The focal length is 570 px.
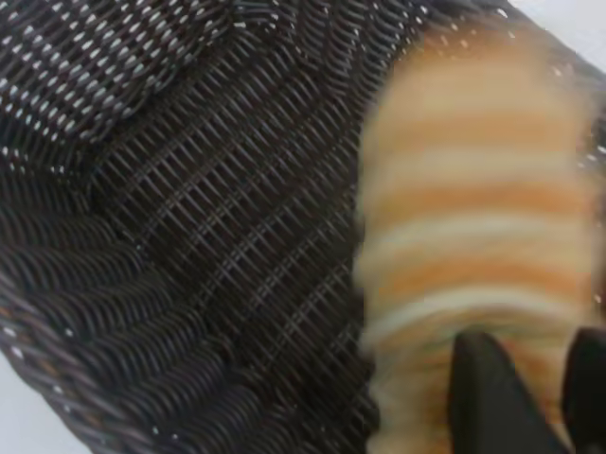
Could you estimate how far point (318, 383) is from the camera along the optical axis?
0.28m

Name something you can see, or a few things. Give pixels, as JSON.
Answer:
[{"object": "bread", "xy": [473, 218]}, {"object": "weave", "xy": [189, 236]}]
